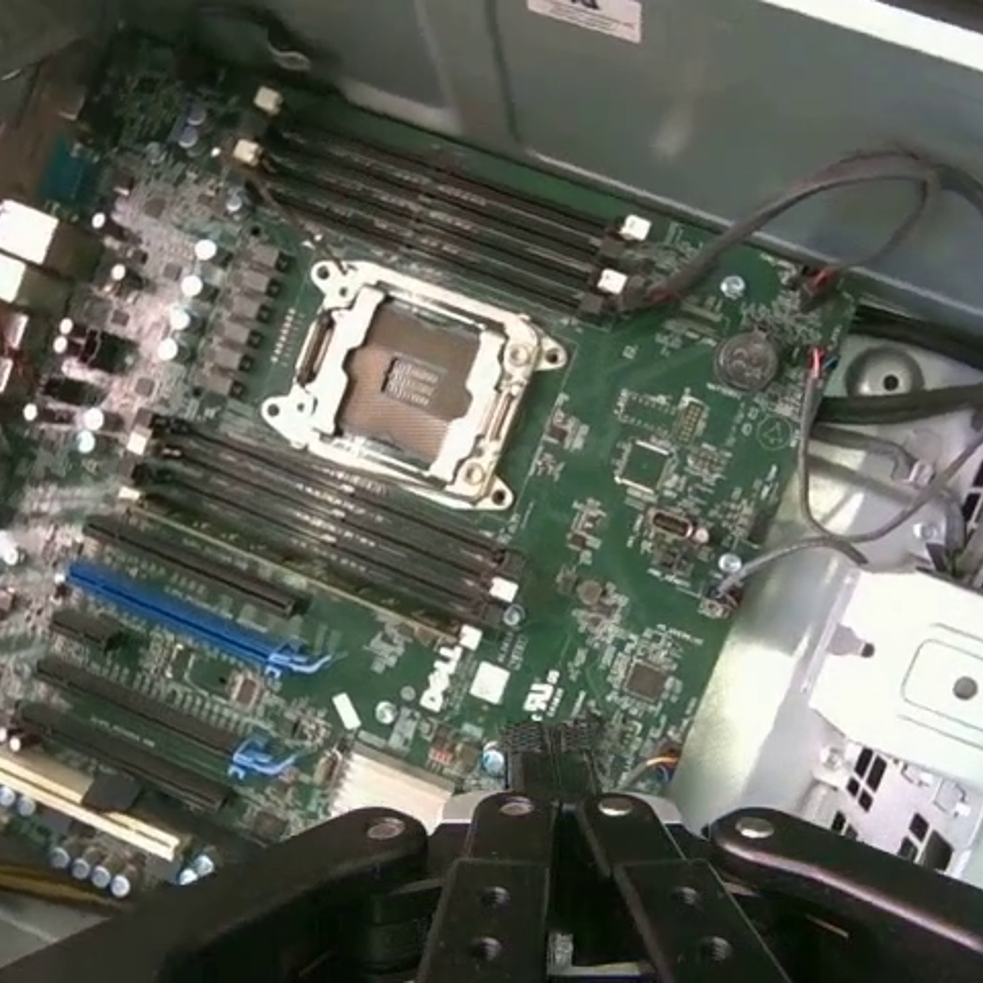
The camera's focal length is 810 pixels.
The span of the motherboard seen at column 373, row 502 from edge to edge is 28.7 cm.
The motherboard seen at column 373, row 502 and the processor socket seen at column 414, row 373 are 5.1 cm apart.
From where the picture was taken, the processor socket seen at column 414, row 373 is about 30.5 cm away.
